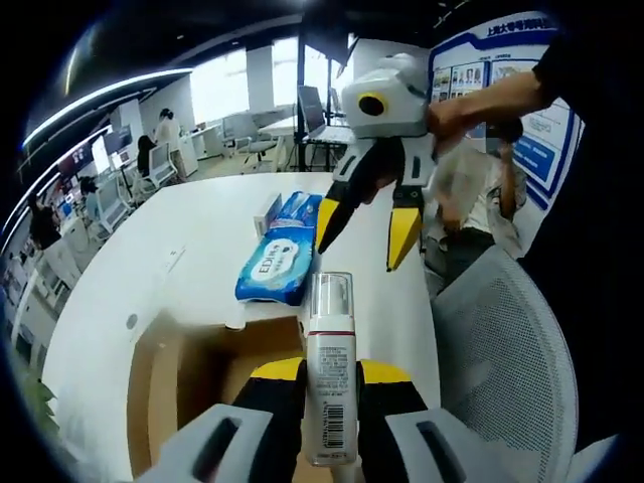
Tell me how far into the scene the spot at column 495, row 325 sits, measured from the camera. about 219 millimetres
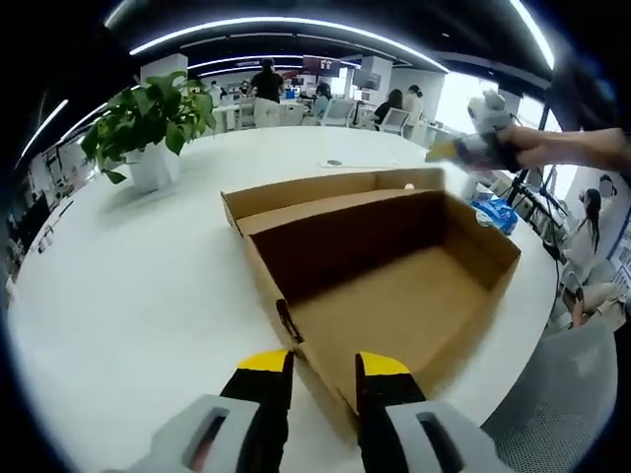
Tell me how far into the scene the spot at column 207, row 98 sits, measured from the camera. about 337 millimetres
